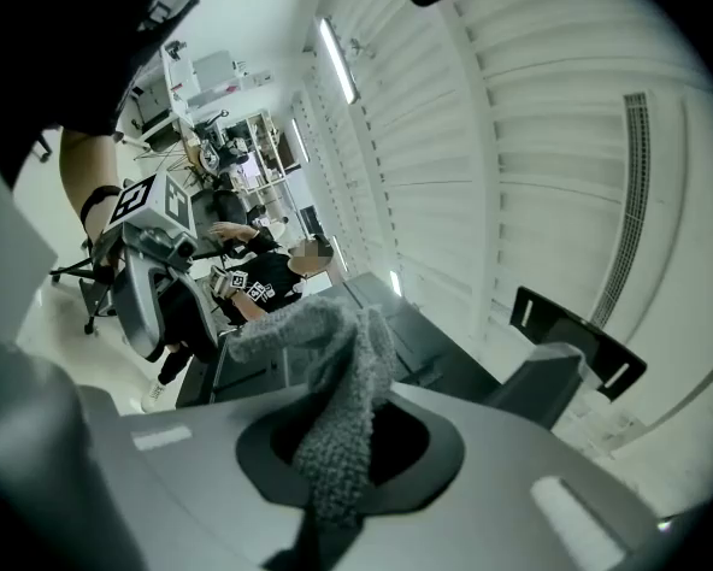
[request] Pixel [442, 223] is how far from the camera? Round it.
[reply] 1.8 m
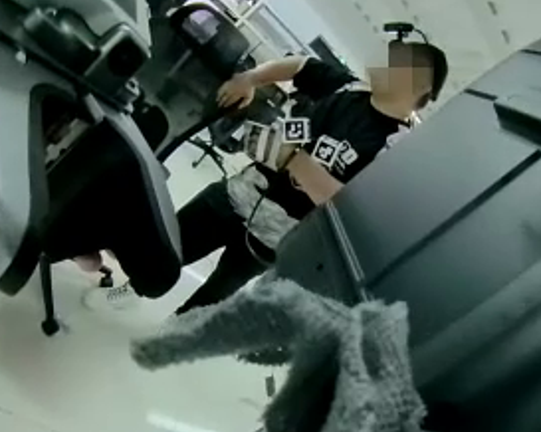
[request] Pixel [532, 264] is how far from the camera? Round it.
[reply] 0.2 m
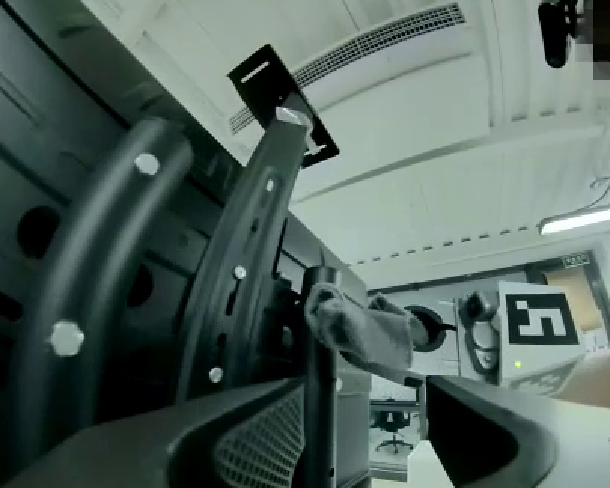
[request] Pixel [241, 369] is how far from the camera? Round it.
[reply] 0.2 m
